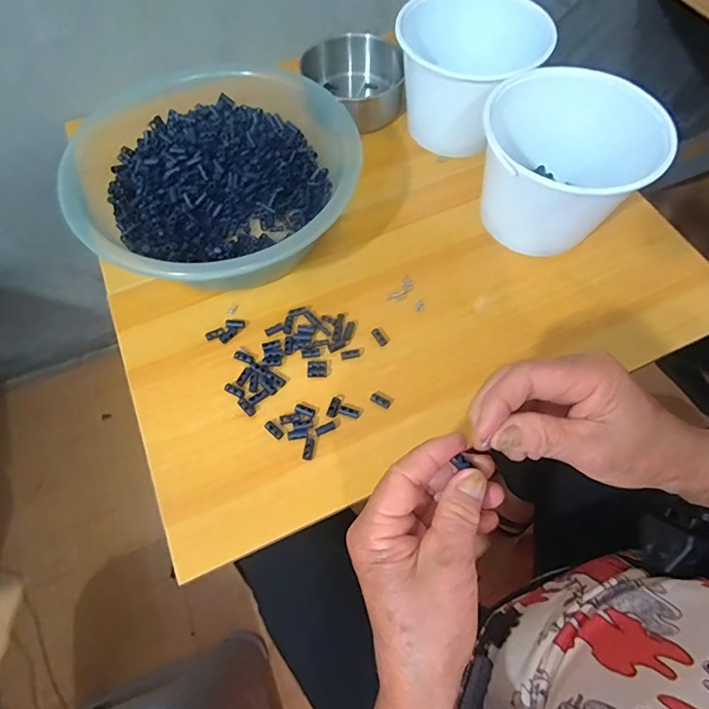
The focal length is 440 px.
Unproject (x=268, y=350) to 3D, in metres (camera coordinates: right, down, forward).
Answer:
(-0.082, -0.004, 0.421)

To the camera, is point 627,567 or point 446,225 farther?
point 446,225

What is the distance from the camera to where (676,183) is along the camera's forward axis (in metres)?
1.064

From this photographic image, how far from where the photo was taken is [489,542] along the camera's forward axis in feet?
2.513

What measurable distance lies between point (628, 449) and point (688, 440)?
39 mm

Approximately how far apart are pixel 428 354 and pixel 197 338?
0.731 ft

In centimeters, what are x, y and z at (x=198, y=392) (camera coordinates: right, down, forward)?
(-14.2, 3.4, 40.3)

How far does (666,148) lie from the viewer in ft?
1.255

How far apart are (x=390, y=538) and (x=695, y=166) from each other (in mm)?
1226

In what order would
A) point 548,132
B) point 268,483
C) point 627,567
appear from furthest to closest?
point 548,132 > point 268,483 > point 627,567

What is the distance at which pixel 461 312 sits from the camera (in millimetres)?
447

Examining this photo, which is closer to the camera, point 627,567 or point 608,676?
point 608,676

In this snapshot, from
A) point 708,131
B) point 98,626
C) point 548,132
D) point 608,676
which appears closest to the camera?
point 608,676

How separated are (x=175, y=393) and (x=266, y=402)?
3.30 inches

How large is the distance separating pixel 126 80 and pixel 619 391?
63.4 centimetres

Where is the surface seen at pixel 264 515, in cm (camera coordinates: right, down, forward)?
(-7.3, 13.1, 36.0)

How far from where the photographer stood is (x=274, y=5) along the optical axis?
1.744 feet

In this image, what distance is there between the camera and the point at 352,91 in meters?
0.585

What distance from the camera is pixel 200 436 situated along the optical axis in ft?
1.270

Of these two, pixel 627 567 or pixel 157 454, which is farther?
pixel 157 454

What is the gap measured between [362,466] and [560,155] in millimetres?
398

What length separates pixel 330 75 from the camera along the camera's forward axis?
553mm

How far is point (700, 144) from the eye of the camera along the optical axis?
99.4 cm
